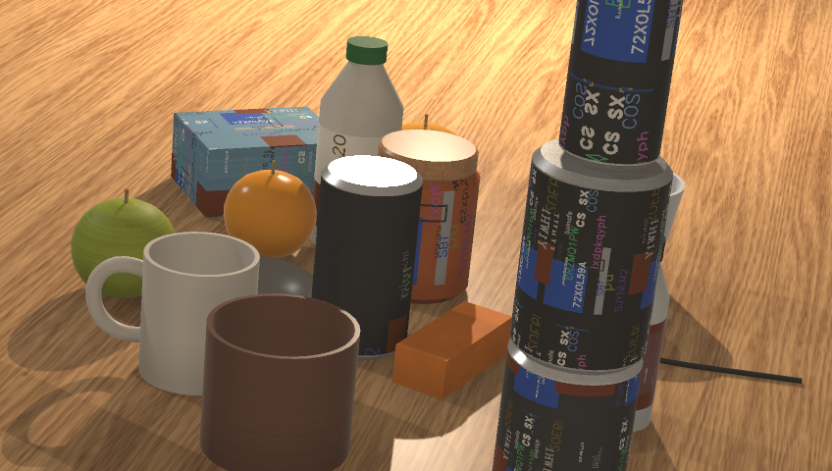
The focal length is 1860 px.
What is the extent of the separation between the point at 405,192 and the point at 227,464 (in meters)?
0.22

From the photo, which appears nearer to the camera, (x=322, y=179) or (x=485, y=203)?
(x=322, y=179)

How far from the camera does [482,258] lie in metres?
1.41

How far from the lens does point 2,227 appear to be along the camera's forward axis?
1378mm

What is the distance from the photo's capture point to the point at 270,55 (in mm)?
1850

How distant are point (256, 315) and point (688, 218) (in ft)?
1.73

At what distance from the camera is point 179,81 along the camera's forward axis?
1.74 m

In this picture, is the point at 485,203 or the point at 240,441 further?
the point at 485,203

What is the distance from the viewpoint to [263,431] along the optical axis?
1.06 m

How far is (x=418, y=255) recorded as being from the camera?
1299 millimetres

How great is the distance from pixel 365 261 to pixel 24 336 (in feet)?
0.75

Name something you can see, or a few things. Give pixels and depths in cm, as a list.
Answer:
- mug (177, 301): 113.5 cm
- can (368, 246): 119.1 cm

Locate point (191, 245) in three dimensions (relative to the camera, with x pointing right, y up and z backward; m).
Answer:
(-0.143, -0.007, -1.192)

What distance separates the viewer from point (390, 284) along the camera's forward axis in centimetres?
120.7

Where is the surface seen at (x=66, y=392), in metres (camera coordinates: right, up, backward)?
(-0.215, -0.097, -1.144)

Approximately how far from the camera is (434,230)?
50.88 inches

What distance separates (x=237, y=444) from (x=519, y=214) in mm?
496

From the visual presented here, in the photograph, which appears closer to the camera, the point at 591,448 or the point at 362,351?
the point at 591,448
